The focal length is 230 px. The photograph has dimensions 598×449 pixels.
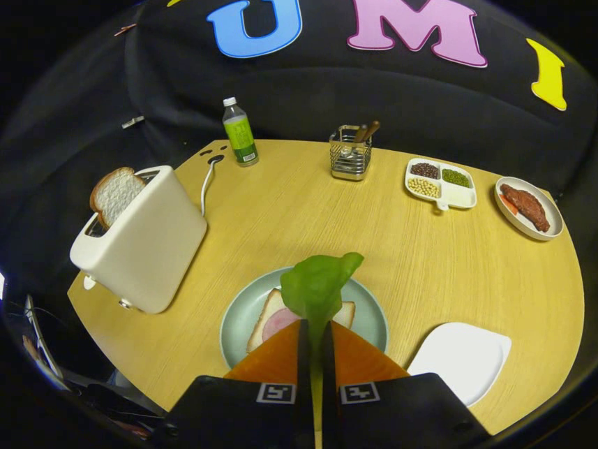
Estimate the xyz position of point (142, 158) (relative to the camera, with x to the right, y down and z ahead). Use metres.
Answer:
(-0.727, -0.349, 0.833)

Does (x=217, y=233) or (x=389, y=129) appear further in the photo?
(x=389, y=129)

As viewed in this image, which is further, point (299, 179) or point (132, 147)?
point (132, 147)

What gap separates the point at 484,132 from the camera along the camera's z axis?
41.5 cm

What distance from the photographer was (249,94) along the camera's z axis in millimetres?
608

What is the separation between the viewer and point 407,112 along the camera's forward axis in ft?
1.586

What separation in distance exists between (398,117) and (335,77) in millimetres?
210

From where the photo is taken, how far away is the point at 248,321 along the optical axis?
0.260 m

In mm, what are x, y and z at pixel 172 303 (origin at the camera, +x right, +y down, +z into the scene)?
(-204, 140, 304)

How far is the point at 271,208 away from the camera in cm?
44.2

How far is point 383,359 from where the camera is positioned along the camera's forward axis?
8.6 centimetres

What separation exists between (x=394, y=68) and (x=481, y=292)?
58.3 cm

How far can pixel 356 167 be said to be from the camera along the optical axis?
1.481 feet

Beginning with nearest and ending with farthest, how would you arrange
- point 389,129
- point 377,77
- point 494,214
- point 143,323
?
point 143,323 → point 494,214 → point 377,77 → point 389,129

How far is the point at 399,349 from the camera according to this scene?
0.700 feet

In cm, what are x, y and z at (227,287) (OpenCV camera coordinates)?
(-10.8, 10.6, 31.9)

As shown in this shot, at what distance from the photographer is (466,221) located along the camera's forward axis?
0.341m

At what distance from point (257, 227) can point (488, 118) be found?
655 mm

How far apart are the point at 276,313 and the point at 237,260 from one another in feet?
0.464

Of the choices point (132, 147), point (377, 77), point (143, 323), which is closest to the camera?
point (143, 323)

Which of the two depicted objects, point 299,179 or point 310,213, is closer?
point 310,213

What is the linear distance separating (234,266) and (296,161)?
13.89 inches

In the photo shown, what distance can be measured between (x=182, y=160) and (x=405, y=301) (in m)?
1.078
